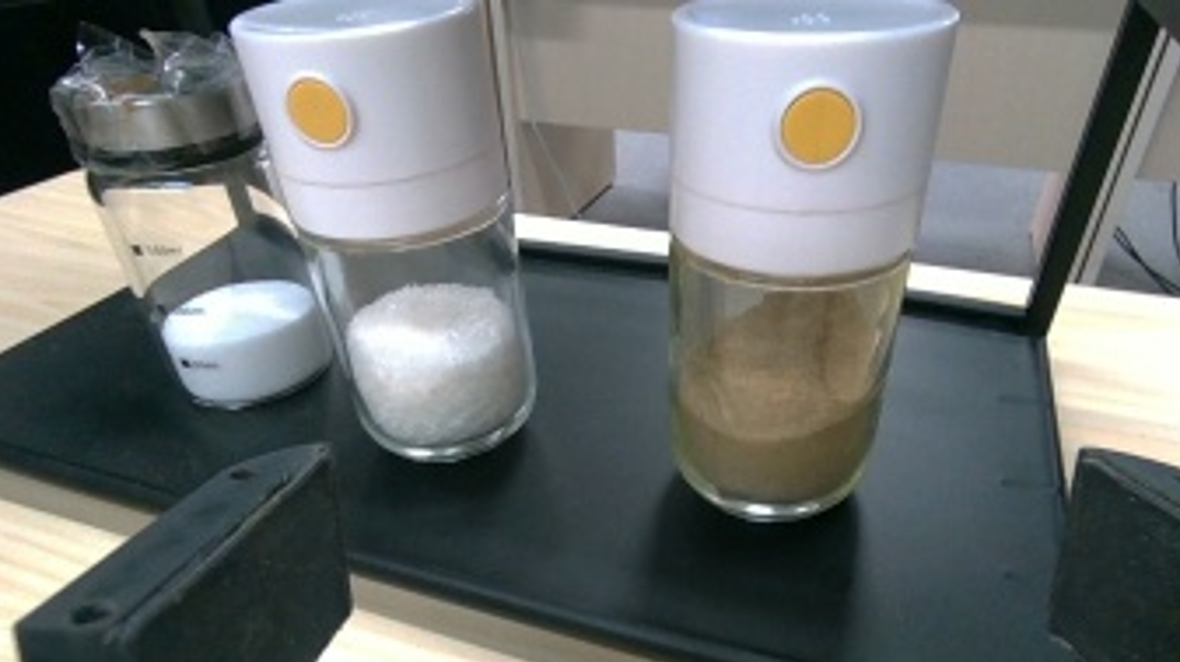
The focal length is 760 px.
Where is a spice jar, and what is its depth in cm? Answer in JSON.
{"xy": [810, 78], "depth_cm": 14.3}
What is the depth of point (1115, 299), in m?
0.35
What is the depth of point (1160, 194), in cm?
185.2
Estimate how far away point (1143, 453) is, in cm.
26.3
